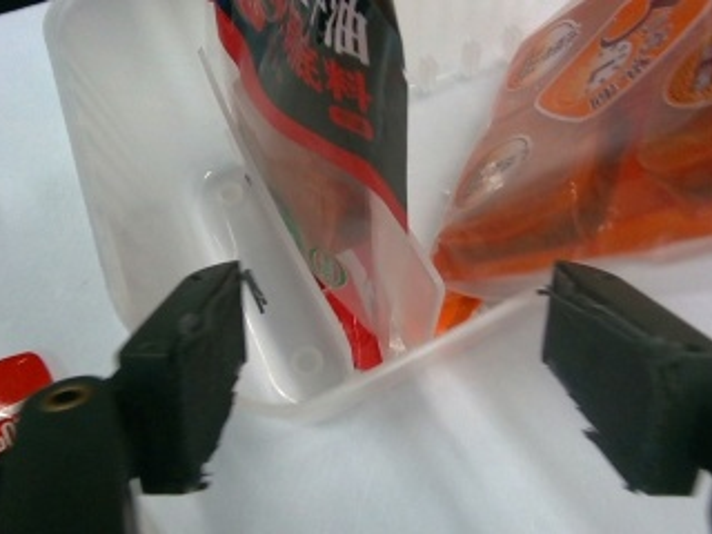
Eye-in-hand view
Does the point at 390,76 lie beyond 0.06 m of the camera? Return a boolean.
true
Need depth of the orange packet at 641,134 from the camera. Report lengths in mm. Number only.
121
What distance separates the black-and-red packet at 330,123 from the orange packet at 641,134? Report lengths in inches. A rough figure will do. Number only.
3
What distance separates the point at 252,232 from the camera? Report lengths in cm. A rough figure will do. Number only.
21
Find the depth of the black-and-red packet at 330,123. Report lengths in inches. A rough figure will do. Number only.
4
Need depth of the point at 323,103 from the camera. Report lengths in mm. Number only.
97
